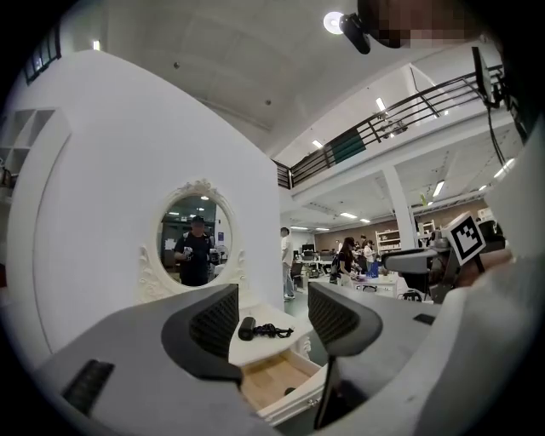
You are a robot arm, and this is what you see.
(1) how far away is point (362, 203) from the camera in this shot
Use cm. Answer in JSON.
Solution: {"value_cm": 414.8}
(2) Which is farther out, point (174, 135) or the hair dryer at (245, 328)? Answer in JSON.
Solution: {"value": "point (174, 135)"}
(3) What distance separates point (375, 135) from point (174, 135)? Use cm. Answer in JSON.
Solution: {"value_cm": 353.9}
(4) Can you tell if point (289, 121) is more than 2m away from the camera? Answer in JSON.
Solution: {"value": true}
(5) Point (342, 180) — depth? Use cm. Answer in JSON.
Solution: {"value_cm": 264.2}
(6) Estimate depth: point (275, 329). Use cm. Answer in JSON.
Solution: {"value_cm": 48.7}
